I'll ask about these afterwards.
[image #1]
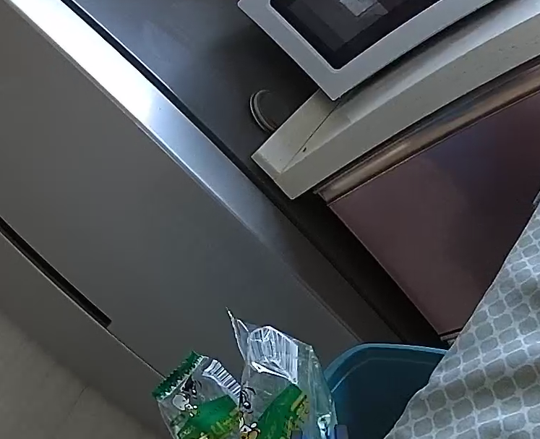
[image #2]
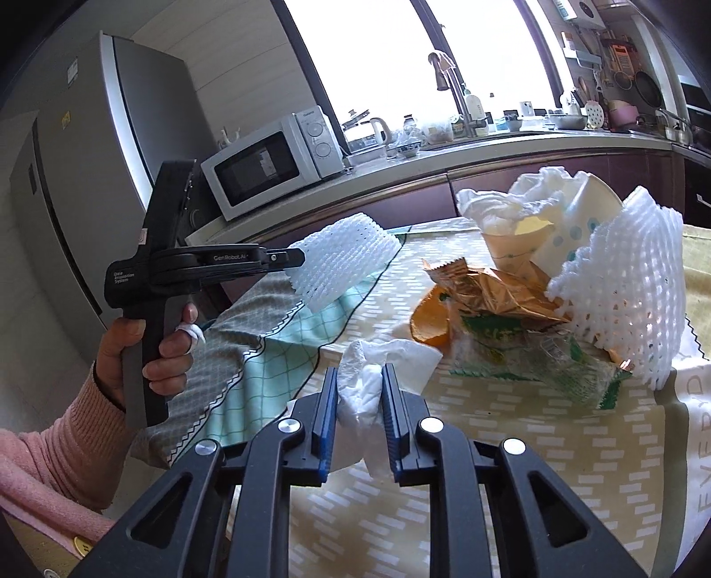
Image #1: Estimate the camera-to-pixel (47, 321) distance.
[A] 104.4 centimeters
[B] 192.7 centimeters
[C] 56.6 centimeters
A
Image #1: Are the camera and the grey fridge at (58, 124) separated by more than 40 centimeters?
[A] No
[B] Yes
B
